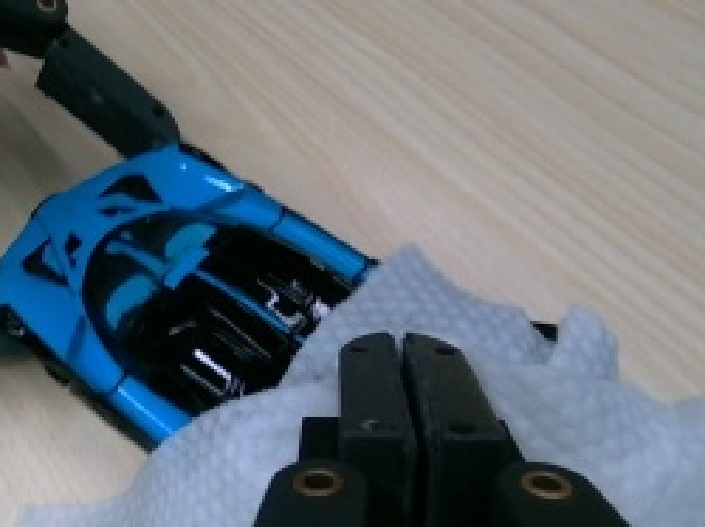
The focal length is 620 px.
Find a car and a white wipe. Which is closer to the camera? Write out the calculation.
Car: at (167, 288), depth ≈ 14.4 cm
White wipe: at (681, 460), depth ≈ 9.9 cm
Compare the depths: 9.9 < 14.4
Answer: white wipe
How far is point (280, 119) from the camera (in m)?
0.198
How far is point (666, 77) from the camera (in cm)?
19.7
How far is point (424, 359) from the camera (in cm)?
9.4
